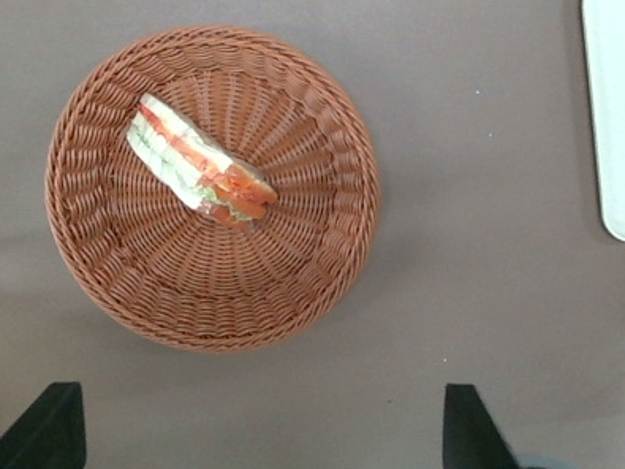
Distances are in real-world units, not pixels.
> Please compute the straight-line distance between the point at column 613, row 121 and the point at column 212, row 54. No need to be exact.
The distance is about 38 cm.
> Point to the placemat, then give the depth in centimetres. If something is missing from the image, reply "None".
None
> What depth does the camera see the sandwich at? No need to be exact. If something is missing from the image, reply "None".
Around 47 cm.
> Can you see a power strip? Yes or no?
no
